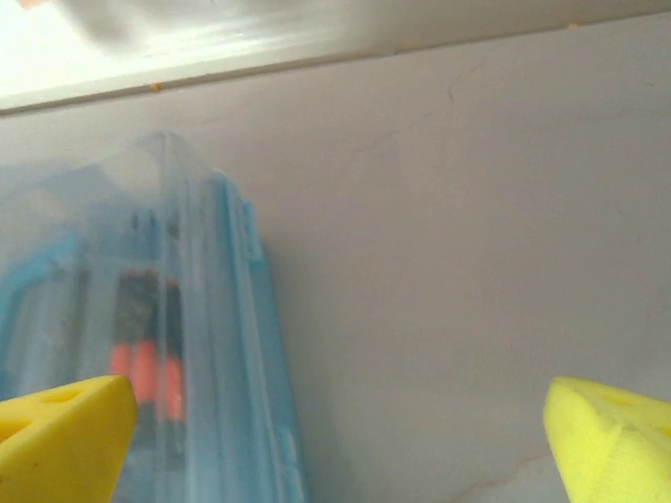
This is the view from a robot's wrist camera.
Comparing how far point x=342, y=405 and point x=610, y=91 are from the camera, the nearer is point x=342, y=405.
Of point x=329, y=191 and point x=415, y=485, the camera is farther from point x=329, y=191.
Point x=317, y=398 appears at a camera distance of 258 millimetres.
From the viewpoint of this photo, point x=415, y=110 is 380 millimetres away.
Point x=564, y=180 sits 298 millimetres from the camera.
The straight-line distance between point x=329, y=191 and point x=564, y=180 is 181 millimetres.
